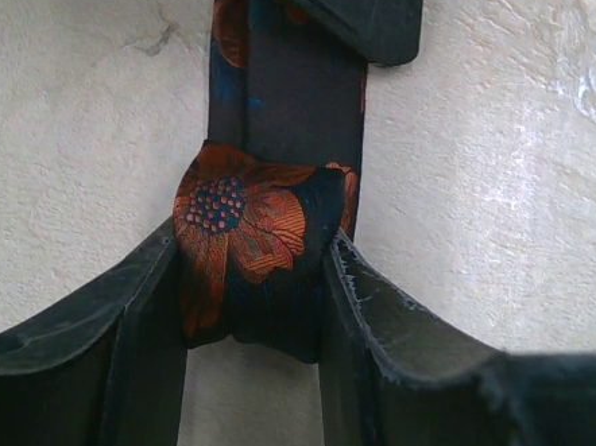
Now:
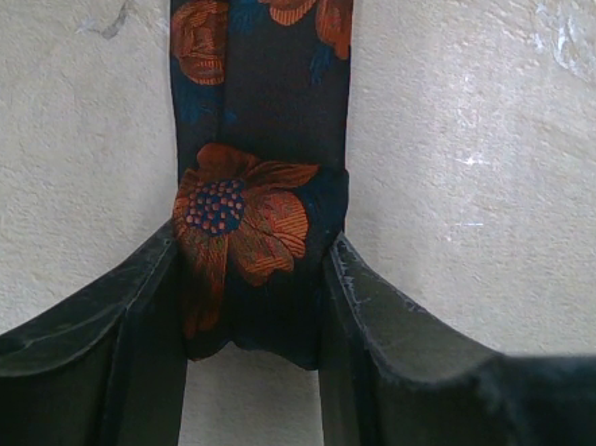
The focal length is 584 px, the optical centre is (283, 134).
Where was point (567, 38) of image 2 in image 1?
[587, 87]
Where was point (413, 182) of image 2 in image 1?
[430, 213]
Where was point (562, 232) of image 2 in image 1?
[581, 277]
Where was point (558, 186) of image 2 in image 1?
[578, 230]
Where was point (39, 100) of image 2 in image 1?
[81, 106]
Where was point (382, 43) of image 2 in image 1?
[406, 79]
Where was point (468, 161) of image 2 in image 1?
[486, 197]
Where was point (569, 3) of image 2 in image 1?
[590, 55]
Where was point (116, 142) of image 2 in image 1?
[147, 150]
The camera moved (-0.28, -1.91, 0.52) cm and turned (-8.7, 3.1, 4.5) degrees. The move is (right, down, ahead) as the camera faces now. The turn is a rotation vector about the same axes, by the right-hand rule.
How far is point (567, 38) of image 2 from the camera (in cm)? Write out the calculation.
In image 1: (587, 87)
Lens distortion: small
Corrected for the turn = (587, 87) rotated by (8.7, -3.1, -4.5) degrees = (547, -24)
Parallax in y = -24 − 38 = -62 px
Pixels from centre = -24 − 134 = -158 px
Depth = (focal length × move down − pixels from centre × move ahead) / parallax = (584 × (-1.91) − (-158) × 0.52) / (-62) = (-1115.44 − (-82.16)) / (-62) = -1033.28 / (-62) = 16.7 cm
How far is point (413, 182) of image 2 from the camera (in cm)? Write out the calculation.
In image 1: (430, 213)
Lens distortion: small
Corrected for the turn = (430, 213) rotated by (8.7, -3.1, -4.5) degrees = (398, 113)
Parallax in y = 113 − 182 = -69 px
Pixels from centre = 113 − 134 = -21 px
Depth = (focal length × move down − pixels from centre × move ahead) / parallax = (584 × (-1.91) − (-21) × 0.52) / (-69) = (-1115.44 − (-10.92)) / (-69) = -1104.52 / (-69) = 16.0 cm
